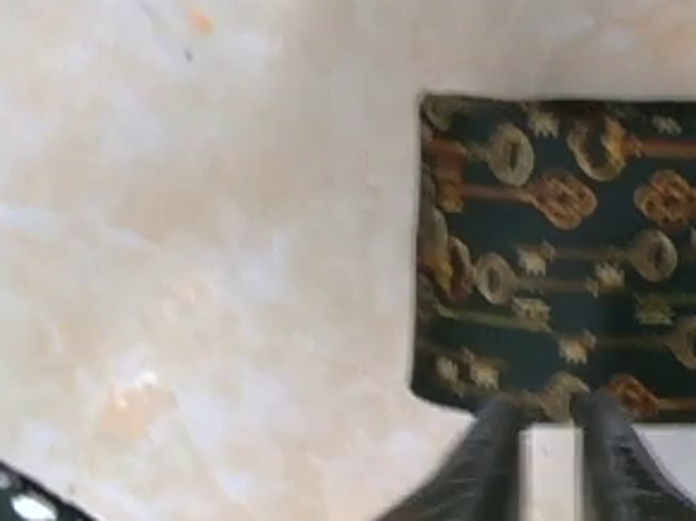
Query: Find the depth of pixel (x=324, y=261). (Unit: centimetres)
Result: 26.3 centimetres
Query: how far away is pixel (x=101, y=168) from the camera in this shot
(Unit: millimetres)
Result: 284 millimetres
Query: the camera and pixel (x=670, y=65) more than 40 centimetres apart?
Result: No
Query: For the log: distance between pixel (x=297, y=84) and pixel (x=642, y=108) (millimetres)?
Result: 85 millimetres
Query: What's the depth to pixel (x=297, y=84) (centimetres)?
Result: 26.4 centimetres
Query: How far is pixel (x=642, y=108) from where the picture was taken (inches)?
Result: 9.1 inches
